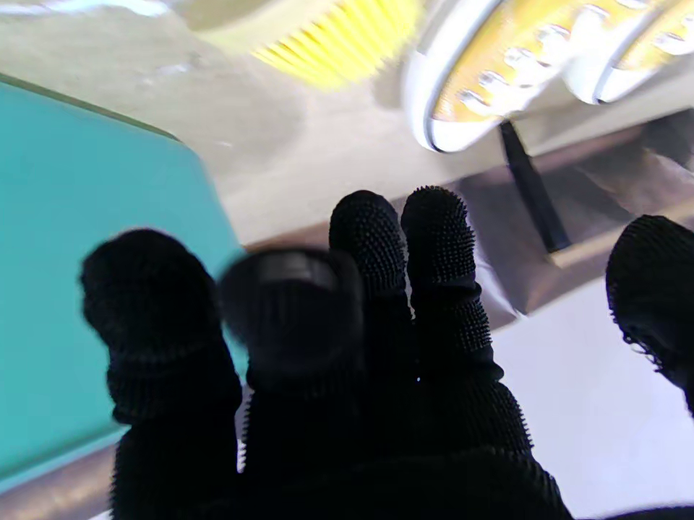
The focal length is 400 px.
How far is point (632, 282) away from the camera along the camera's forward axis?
0.224 ft

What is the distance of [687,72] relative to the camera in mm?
481

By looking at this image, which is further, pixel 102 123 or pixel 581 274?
pixel 581 274

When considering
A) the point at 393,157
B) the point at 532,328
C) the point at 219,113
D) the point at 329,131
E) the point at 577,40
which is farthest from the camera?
the point at 532,328

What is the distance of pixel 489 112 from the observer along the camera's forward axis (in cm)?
23.8

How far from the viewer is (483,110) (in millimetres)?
235

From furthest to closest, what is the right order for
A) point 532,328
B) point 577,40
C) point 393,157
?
1. point 532,328
2. point 393,157
3. point 577,40

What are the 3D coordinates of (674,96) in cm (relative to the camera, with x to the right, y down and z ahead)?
(48.4, -24.3, 56.0)

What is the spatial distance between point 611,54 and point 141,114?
30.4cm

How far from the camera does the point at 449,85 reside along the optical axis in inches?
8.58

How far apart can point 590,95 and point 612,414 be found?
43.1cm

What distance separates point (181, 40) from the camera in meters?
0.173

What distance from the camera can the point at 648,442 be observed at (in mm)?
507

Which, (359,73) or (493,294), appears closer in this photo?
(359,73)

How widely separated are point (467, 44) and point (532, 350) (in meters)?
0.456

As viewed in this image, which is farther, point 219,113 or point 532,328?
point 532,328

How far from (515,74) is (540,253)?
16.79 inches

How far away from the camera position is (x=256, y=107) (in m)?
0.237

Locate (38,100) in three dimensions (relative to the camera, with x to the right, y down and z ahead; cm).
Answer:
(-12.7, -6.5, 16.4)

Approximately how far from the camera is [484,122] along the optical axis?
25.2 cm

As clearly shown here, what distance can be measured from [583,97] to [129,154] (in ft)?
1.074

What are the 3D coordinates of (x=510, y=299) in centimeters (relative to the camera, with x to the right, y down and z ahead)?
(23.0, 5.5, 54.9)

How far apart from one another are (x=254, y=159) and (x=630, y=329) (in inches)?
10.65
